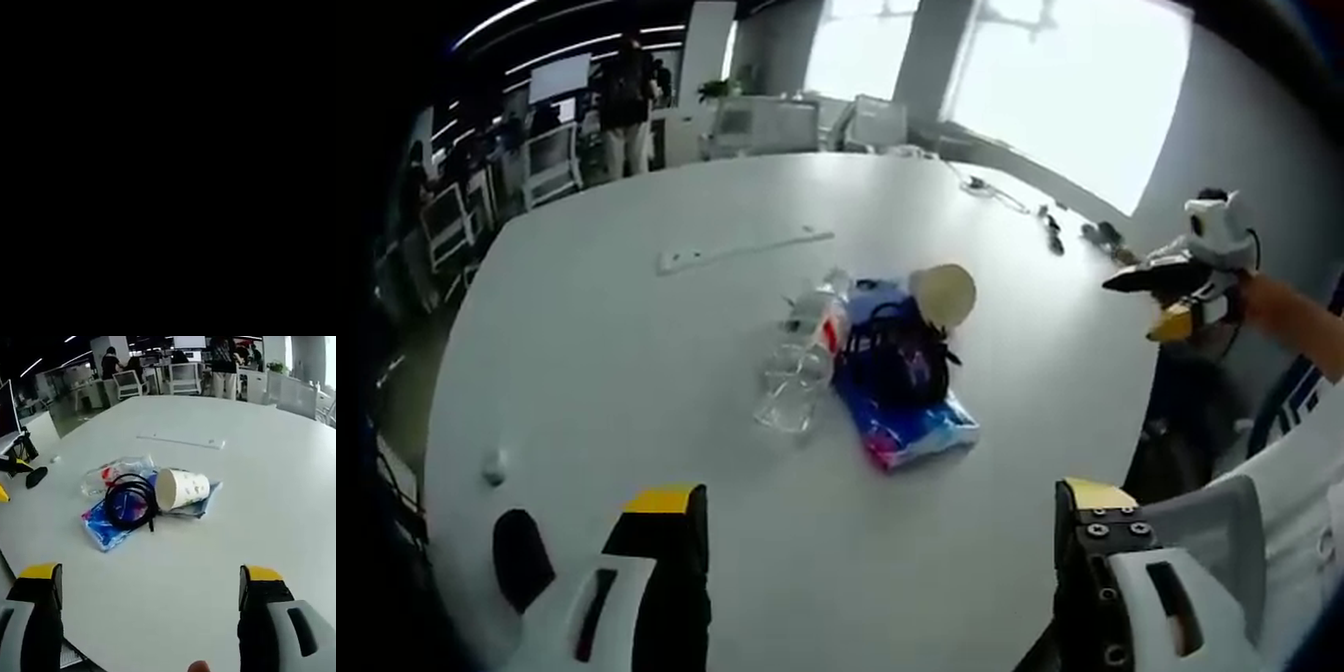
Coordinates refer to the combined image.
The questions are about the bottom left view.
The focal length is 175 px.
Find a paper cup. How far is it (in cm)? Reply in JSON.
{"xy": [183, 488], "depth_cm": 27.0}
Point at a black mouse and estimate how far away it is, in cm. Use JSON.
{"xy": [37, 477], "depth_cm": 51.4}
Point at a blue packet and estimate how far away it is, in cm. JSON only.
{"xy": [102, 522], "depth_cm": 31.9}
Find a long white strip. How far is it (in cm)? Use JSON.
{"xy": [180, 440], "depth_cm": 53.3}
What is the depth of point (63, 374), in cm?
401.2
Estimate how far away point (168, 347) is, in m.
2.652
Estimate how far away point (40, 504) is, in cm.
42.8
